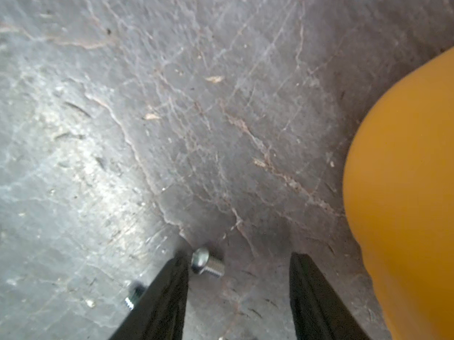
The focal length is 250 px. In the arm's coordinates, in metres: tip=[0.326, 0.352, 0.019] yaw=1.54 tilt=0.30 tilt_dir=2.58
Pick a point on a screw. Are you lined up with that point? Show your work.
Screw: pixel (204, 264)
Going straight down, the gripper lands at: (238, 264)
Error right in the image ≈ -0.014 m
Error up in the image ≈ 0.002 m
Image right, in the arm's axes = (cos(yaw), sin(yaw)) = (cos(1.54), sin(1.54)) = (0.031, 1.000)
Image up, in the arm's axes = (-sin(yaw), cos(yaw)) = (-1.000, 0.031)
Move = error right × image right + error up × image up = -0.014 × (0.031, 1.000) + 0.002 × (-1.000, 0.031) = (-0.002, -0.014) m
Goal = tip + move = (0.326, 0.352) + (-0.002, -0.014) = (0.324, 0.338) m
Distance to move = √((-0.002)² + (-0.014)²) = 0.014 m
Lined up (within 0.02 m)? 0.014 < 0.02, so yes
